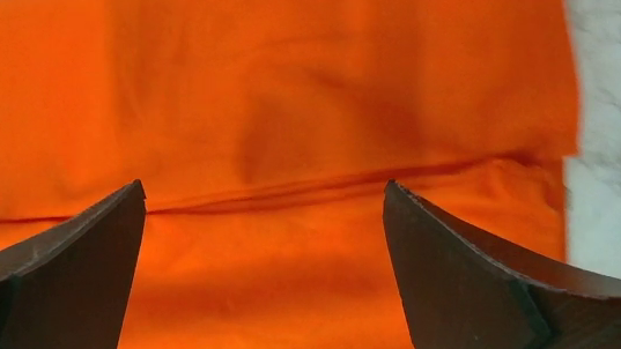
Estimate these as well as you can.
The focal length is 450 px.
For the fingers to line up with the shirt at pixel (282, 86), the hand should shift 0.4 in right.
